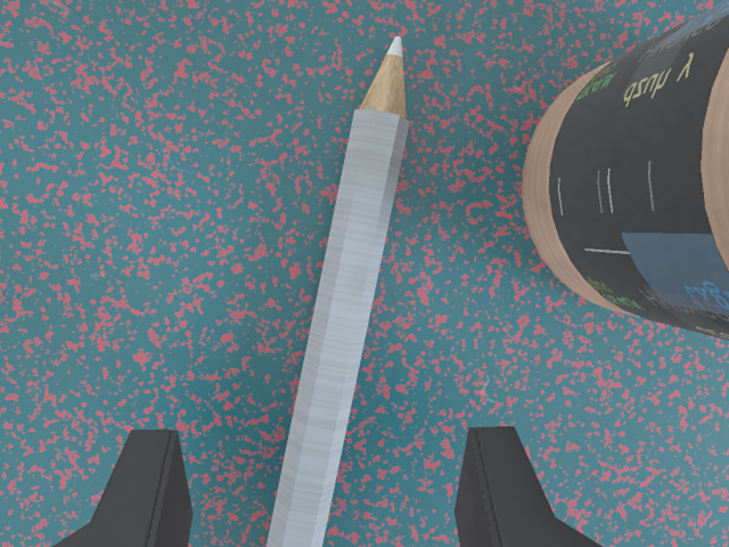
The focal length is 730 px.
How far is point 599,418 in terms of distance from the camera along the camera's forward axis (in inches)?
5.82

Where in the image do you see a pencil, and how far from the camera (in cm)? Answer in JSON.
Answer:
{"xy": [342, 310], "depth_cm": 13.1}

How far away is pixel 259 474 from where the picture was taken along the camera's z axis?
0.14 metres

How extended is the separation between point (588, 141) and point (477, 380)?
53mm

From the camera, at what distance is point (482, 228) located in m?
0.14

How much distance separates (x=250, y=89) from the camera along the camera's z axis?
13.7 centimetres

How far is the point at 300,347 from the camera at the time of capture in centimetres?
14.1

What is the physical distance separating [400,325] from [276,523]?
0.04m

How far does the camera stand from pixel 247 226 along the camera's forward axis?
0.14m

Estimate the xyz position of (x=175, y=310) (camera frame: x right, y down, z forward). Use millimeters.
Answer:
(-36, 7, 138)

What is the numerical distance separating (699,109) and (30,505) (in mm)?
131

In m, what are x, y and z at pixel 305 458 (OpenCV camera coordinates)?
(-0.011, 0.034, 0.132)

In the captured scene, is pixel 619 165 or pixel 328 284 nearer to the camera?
pixel 619 165

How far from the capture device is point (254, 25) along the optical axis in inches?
5.36

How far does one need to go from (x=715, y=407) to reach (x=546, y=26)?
8.3 cm

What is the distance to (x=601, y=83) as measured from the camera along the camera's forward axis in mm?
118

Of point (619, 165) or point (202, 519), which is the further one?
point (202, 519)

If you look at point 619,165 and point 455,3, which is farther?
point 455,3
